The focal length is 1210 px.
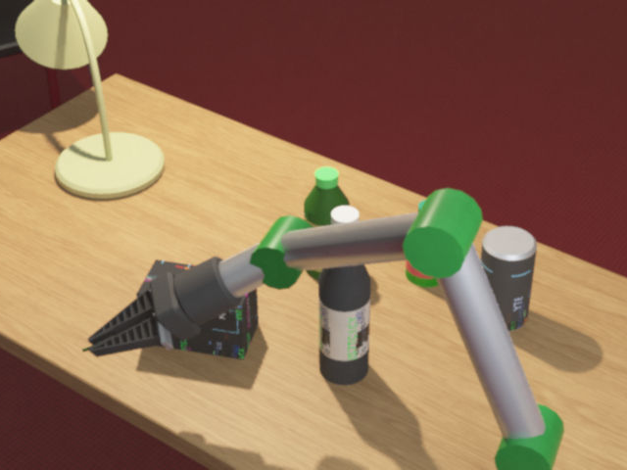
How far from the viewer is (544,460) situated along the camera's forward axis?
1159 mm

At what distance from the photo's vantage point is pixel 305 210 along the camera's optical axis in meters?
1.551

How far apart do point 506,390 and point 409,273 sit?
461mm

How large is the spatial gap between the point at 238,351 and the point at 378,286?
22.5 centimetres

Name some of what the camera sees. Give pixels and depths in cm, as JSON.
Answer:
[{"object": "bottle", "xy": [344, 316], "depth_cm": 137.7}, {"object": "can", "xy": [509, 271], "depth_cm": 145.1}]

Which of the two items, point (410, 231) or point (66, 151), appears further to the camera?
point (66, 151)

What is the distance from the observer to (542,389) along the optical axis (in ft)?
4.702

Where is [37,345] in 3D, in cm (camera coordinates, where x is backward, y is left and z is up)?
(-150.4, 34.1, -13.6)

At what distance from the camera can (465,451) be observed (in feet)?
4.447

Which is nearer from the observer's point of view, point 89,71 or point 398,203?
point 398,203

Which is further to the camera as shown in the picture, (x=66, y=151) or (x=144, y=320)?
(x=66, y=151)

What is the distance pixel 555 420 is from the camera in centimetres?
119.5

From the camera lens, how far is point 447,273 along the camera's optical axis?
107.1 centimetres

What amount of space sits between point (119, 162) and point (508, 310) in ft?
2.112

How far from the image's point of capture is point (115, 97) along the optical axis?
1.980m

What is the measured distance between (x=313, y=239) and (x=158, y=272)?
32.3 centimetres

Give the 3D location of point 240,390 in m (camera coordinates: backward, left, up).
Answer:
(-1.437, 0.087, -0.184)

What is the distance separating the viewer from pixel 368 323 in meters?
1.410
